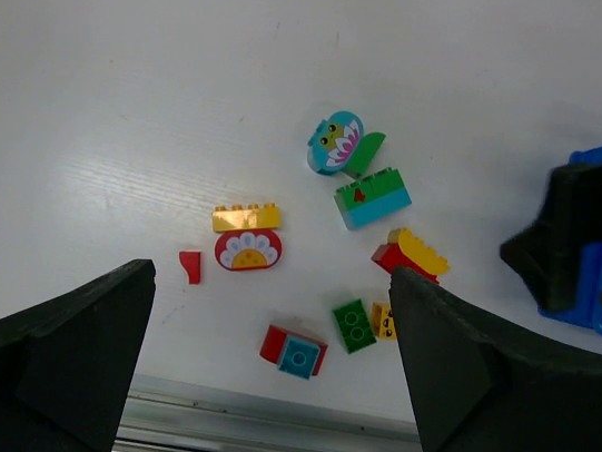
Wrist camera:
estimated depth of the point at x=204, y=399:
43.8 centimetres.
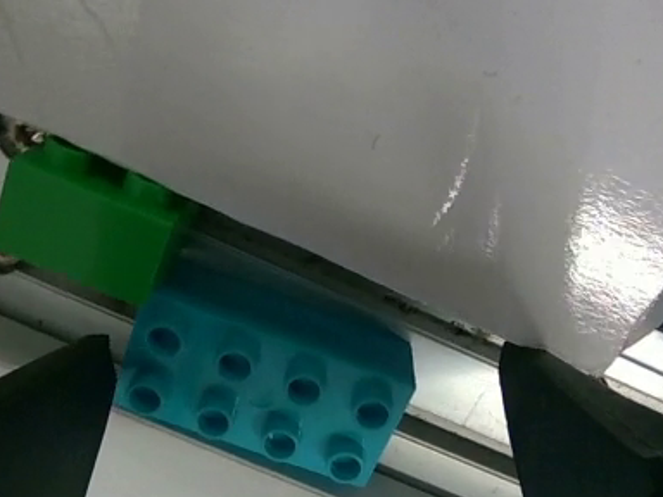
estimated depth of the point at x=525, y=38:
11.2 centimetres.
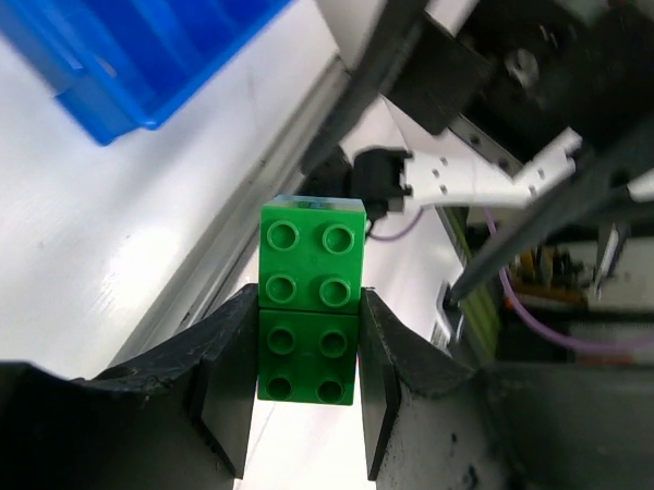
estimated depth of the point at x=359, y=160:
54.1 centimetres.
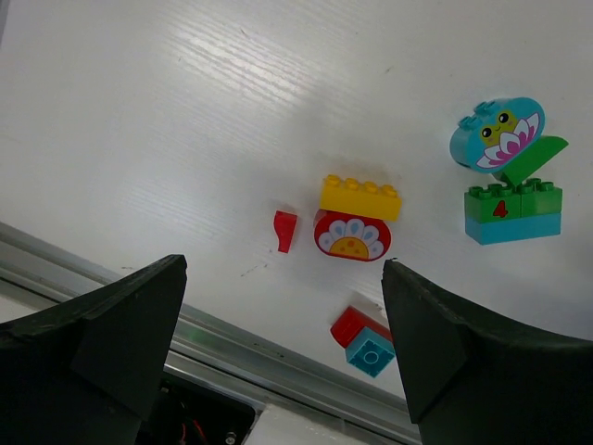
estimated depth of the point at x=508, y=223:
29.1 centimetres.
